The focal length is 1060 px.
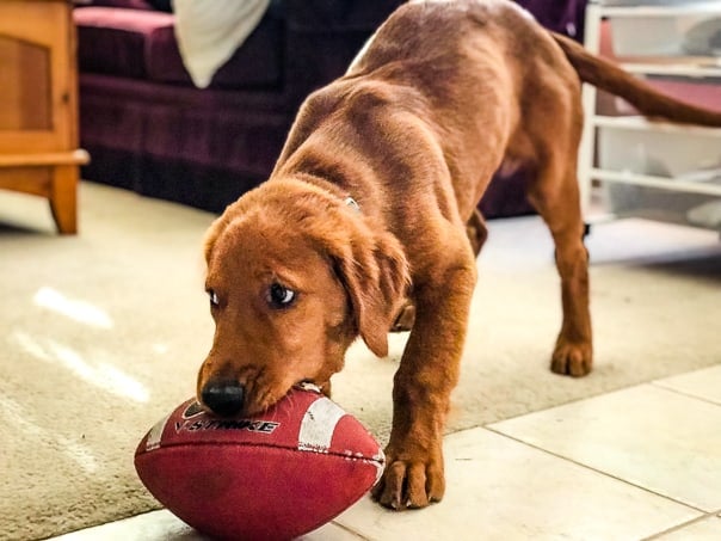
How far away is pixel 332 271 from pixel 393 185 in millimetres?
261

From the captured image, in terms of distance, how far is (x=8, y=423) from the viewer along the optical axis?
1.73m

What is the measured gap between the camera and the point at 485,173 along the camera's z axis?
1.98 meters

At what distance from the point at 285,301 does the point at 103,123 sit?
3.50m

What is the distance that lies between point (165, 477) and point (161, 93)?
305 centimetres

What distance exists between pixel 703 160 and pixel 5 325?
201cm

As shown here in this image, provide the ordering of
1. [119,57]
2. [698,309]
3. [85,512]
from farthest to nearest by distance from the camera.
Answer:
[119,57] > [698,309] > [85,512]

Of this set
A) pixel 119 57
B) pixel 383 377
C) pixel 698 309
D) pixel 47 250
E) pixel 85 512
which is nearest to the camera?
pixel 85 512

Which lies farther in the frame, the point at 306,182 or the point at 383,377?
the point at 383,377

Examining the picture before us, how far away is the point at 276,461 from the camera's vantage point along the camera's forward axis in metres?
1.25

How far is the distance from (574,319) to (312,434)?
3.48 ft

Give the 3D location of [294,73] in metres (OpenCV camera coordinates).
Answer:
(-0.22, -0.65, 3.52)

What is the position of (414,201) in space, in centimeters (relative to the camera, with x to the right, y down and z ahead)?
(8, -11, 161)

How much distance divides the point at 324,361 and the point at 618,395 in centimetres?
81

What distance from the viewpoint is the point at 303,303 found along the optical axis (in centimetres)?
136

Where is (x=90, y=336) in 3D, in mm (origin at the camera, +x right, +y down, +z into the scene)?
(-583, 141, 2285)

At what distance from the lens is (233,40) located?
12.0 feet

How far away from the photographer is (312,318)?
4.49 ft

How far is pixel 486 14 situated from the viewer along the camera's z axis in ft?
6.86

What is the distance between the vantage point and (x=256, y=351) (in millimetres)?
1297

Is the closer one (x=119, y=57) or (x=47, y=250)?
(x=47, y=250)

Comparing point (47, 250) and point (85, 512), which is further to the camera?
point (47, 250)

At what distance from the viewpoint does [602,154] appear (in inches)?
135
